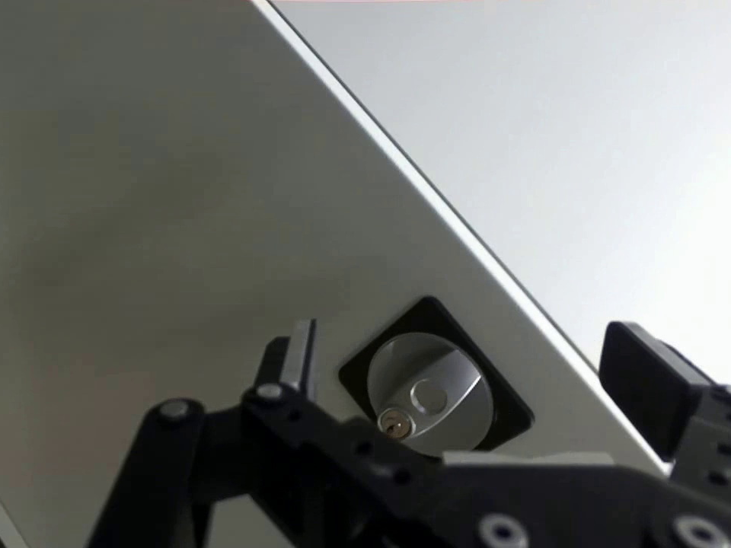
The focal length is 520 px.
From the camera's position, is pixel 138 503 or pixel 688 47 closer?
pixel 138 503

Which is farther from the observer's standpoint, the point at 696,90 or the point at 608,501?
the point at 696,90

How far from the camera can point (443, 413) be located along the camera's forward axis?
0.922 ft

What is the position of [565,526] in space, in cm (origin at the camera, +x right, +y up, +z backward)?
(3.0, -3.7, -7.8)

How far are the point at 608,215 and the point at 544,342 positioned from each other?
455 millimetres

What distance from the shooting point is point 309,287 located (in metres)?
0.313

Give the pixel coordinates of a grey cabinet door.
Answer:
(142, 191)

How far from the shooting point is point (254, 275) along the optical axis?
13.09 inches

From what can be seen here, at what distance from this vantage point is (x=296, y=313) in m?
0.322

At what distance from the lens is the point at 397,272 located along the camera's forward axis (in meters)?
0.284

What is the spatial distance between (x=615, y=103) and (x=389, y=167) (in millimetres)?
533

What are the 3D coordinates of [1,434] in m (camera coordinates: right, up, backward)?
(-0.402, -0.178, -0.567)

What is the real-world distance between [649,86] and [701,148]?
102mm

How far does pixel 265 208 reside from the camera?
0.316m

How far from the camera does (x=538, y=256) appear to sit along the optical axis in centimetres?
63.3

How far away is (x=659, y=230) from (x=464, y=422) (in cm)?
49.1

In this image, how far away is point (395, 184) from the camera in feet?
0.899
